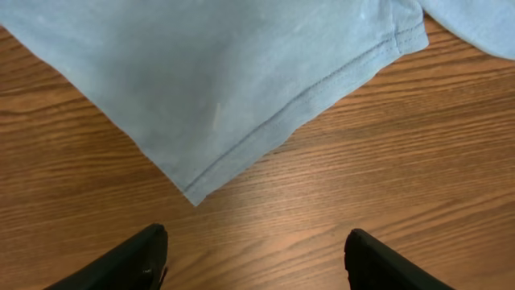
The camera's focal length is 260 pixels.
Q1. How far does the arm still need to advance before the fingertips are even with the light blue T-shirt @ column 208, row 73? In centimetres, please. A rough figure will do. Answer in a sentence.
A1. Looking down the gripper's axis, the fingertips are behind the light blue T-shirt @ column 208, row 73 by 10 cm.

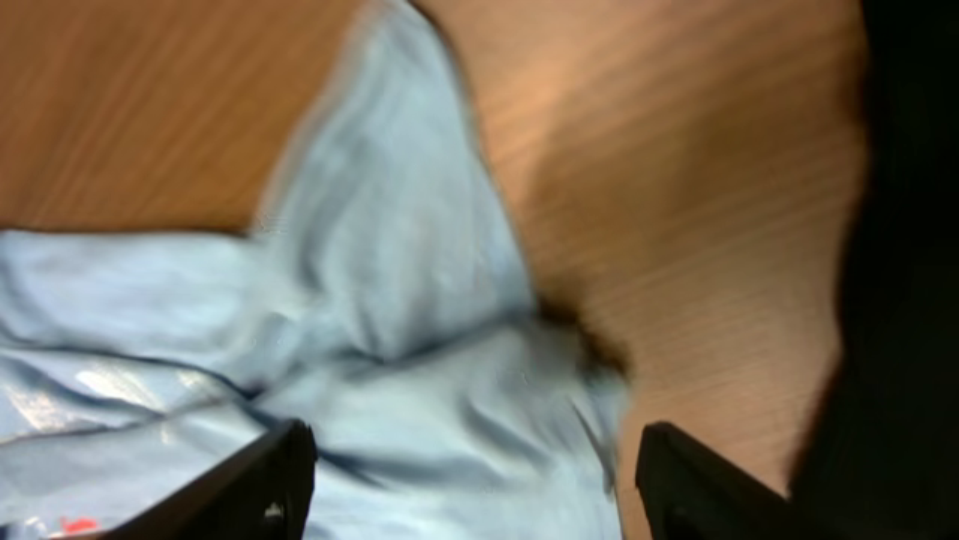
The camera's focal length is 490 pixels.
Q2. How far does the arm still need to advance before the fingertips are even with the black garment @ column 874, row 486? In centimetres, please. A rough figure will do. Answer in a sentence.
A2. Looking down the gripper's axis, the fingertips are behind the black garment @ column 874, row 486 by 6 cm.

